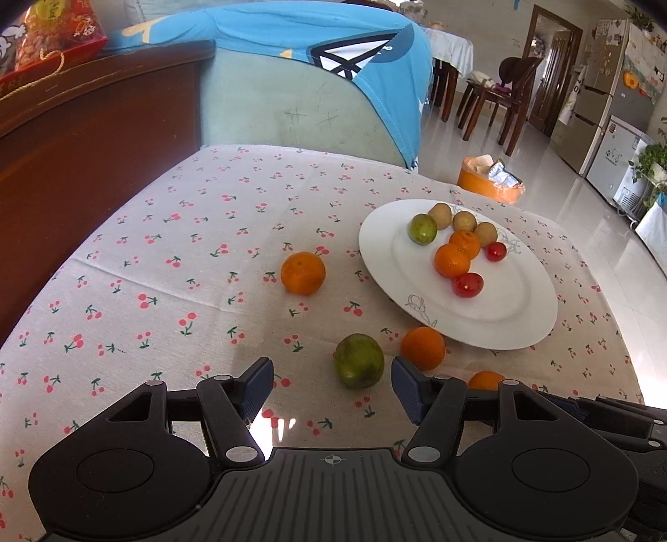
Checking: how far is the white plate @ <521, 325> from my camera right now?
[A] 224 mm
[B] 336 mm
[A] 224 mm
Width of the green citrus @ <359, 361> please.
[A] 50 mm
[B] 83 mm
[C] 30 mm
[C] 30 mm
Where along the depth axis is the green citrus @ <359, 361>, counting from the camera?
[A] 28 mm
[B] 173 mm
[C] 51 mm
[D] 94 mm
[B] 173 mm
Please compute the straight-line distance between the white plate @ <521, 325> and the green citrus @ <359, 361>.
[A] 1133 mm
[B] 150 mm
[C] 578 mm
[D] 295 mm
[B] 150 mm
